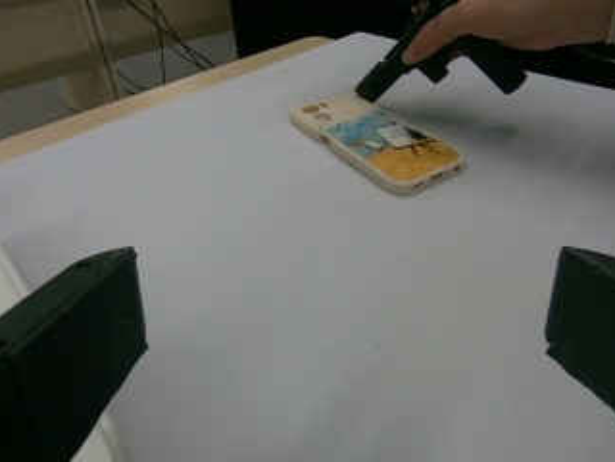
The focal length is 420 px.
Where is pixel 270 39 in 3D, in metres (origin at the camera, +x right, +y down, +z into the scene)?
(-0.130, -0.666, 1.451)

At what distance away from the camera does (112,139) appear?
0.403 metres

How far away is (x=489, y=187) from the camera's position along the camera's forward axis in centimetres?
33.7

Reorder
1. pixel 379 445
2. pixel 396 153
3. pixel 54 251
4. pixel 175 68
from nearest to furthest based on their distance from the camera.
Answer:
1. pixel 379 445
2. pixel 54 251
3. pixel 396 153
4. pixel 175 68

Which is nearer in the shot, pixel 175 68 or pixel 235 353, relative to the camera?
pixel 235 353

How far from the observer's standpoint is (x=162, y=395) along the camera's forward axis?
0.202 meters

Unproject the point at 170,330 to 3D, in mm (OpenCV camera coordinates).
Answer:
(-76, 55, 231)

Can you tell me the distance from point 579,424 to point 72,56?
177.3 cm

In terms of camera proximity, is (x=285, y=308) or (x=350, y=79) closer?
(x=285, y=308)

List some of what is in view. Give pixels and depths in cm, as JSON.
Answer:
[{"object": "phone case", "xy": [379, 145], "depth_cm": 36.7}]

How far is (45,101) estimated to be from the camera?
2.117m

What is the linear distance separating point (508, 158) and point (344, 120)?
0.505 ft

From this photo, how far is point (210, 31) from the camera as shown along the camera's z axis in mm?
1807

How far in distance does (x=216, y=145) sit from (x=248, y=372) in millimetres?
244

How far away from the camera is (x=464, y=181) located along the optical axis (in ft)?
1.127

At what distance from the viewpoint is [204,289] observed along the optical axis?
254 millimetres

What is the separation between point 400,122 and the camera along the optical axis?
0.401m
